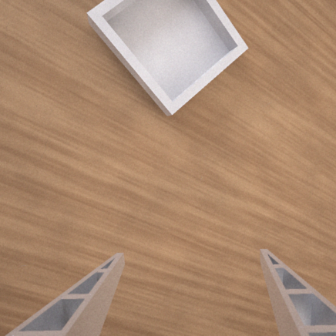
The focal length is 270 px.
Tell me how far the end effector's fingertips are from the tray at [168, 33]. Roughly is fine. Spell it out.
eighteen centimetres
